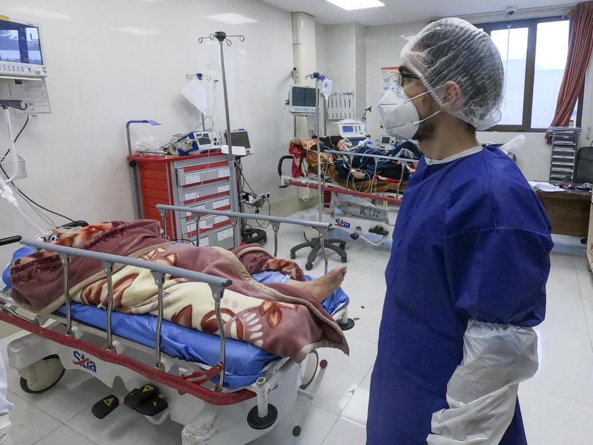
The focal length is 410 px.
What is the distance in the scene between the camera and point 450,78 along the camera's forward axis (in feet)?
3.33

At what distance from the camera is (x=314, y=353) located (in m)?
2.00

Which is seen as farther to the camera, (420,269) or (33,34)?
(33,34)

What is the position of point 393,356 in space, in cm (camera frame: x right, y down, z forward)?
(25, 35, 108)

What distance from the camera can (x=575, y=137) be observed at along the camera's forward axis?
511 centimetres

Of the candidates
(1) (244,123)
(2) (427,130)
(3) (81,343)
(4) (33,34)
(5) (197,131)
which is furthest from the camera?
(1) (244,123)

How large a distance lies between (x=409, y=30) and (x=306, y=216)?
3.31 metres

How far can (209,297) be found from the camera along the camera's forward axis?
5.27 feet

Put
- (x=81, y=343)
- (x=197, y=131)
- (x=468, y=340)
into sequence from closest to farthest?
(x=468, y=340) → (x=81, y=343) → (x=197, y=131)

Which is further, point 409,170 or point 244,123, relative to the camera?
point 244,123

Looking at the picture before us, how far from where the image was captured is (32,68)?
8.14 feet

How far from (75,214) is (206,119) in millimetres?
1635

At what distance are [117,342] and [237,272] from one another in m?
0.55

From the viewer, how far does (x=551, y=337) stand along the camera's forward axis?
2611 millimetres

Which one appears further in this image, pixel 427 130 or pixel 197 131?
pixel 197 131

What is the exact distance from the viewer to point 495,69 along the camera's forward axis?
3.38 feet

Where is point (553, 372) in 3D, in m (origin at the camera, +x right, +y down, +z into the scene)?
(1.41, 0.83, 2.26)

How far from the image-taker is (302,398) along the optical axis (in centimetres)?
184

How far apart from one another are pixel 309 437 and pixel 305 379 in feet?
0.80

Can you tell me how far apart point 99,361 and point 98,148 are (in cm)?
196

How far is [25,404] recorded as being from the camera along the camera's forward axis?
81.1 inches

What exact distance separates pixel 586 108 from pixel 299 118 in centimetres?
368

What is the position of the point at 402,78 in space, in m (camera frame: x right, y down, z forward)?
(0.29, -0.39, 1.12)
